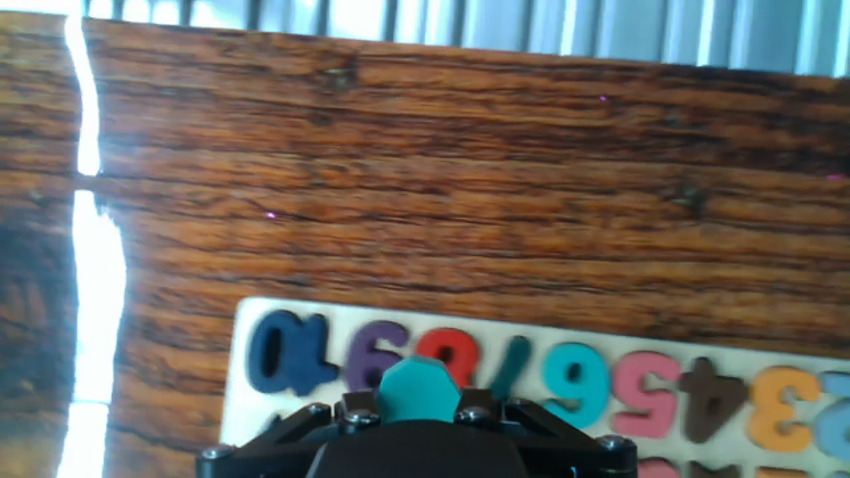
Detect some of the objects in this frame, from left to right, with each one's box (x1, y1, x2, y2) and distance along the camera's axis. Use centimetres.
1. white number puzzle board: [222, 297, 850, 478]; 33.4 cm
2. colorful number puzzle piece: [247, 311, 337, 397]; 33.7 cm
3. colorful number puzzle piece: [344, 321, 408, 392]; 33.4 cm
4. colorful number puzzle piece: [414, 328, 479, 388]; 33.4 cm
5. colorful number puzzle piece: [489, 336, 531, 400]; 33.5 cm
6. colorful number puzzle piece: [543, 343, 610, 429]; 33.7 cm
7. colorful number puzzle piece: [611, 352, 680, 439]; 33.3 cm
8. colorful number puzzle piece: [679, 357, 749, 443]; 33.5 cm
9. colorful number puzzle piece: [748, 366, 821, 453]; 33.4 cm

